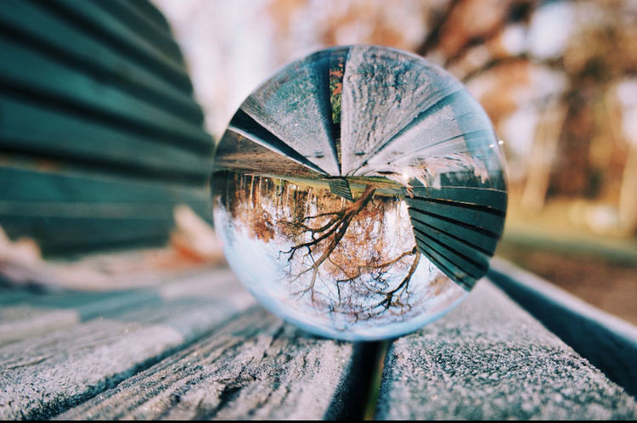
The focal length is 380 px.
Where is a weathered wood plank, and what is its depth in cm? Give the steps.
Position in the image: (234, 376)
Edge pixels: (61, 414), (352, 356)
Size in pixels = sqrt((352 - 61)**2 + (414 - 356)**2) = 297 px
Physical size ~ 7.3 cm
Depth = focal length * physical size / size in pixels = 380 * 7.3 / 297 = 9.3 cm
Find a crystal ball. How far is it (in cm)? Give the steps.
Position in the image: (358, 194)
Edge pixels: (246, 285), (470, 97)
Size in pixels = sqrt((470 - 246)**2 + (285 - 97)**2) = 292 px
Physical size ~ 8.1 cm
Depth = focal length * physical size / size in pixels = 380 * 8.1 / 292 = 10.5 cm
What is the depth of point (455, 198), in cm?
10.4
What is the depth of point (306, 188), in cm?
10.1
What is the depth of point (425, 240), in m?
0.101
